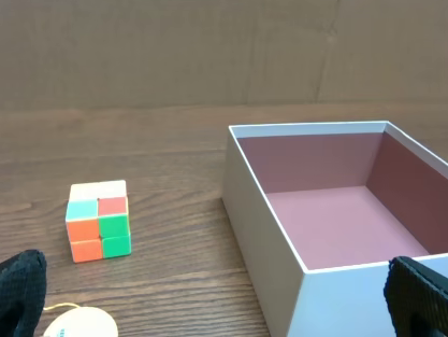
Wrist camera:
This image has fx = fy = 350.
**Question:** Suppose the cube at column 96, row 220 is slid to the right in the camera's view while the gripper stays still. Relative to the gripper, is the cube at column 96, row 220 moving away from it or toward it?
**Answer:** Toward it.

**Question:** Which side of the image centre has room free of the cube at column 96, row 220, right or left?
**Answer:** Right.

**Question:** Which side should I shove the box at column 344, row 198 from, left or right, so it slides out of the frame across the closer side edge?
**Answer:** Left.

